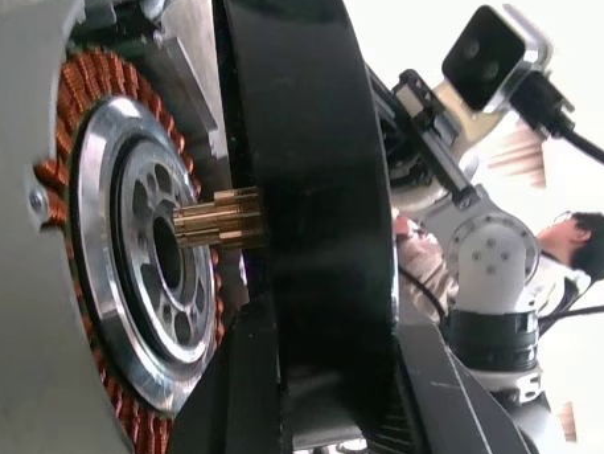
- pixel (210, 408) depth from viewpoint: 68 mm
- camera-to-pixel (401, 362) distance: 70 mm
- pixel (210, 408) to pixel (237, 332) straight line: 15 mm
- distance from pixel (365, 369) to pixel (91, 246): 48 mm
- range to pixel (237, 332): 81 mm
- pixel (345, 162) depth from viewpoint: 67 mm
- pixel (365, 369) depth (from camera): 72 mm
